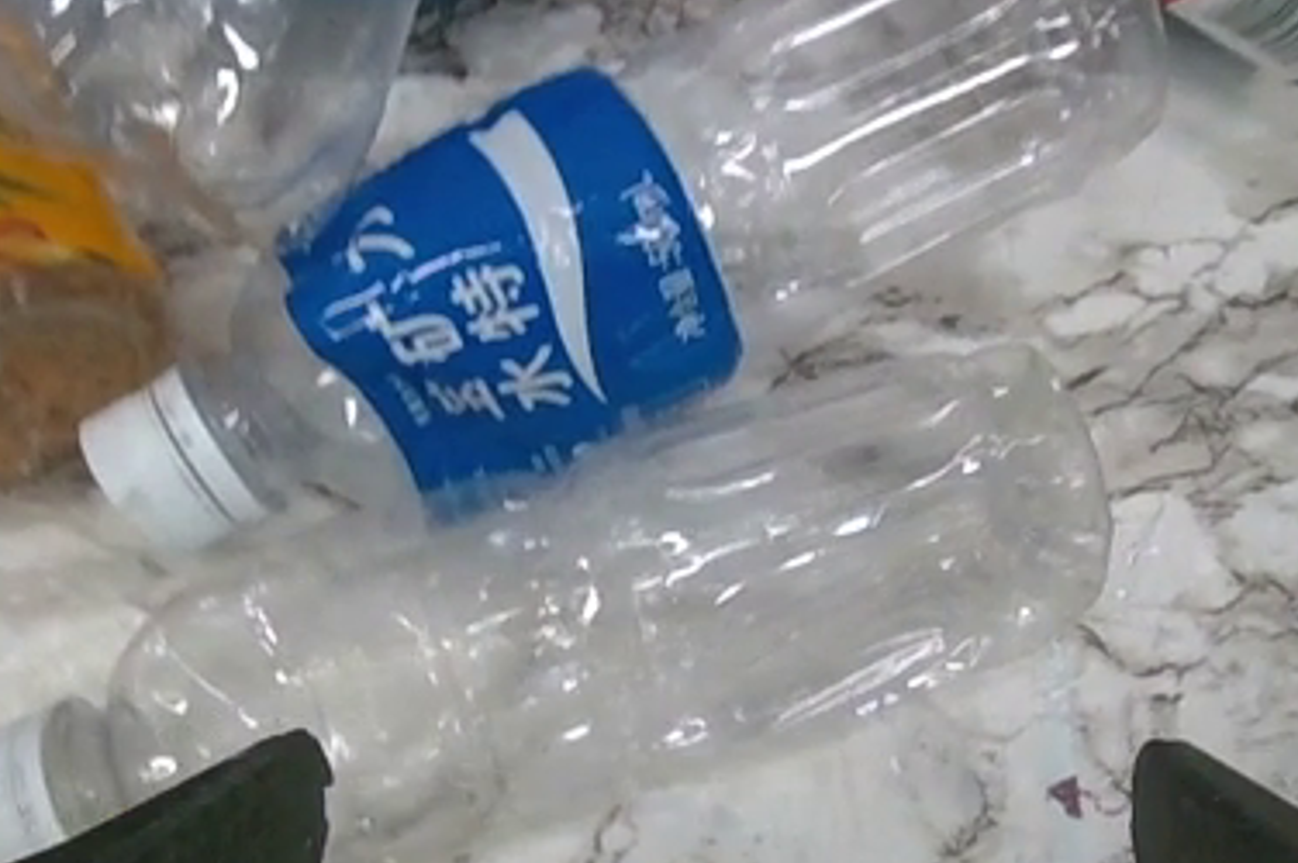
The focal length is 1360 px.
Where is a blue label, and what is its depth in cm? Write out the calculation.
Pixel: (519, 298)
Edges: (354, 380), (689, 201)
Apparent size = √((689 - 354)² + (380 - 201)²) = 380 px
Actual size ≈ 6.5 cm
Depth = focal length · actual size / apparent size = 1360 · 6.5 / 380 = 23.3 cm
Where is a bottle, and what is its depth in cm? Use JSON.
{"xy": [795, 557], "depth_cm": 28.6}
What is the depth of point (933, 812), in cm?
29.0
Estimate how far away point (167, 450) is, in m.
0.236
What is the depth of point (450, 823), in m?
0.273
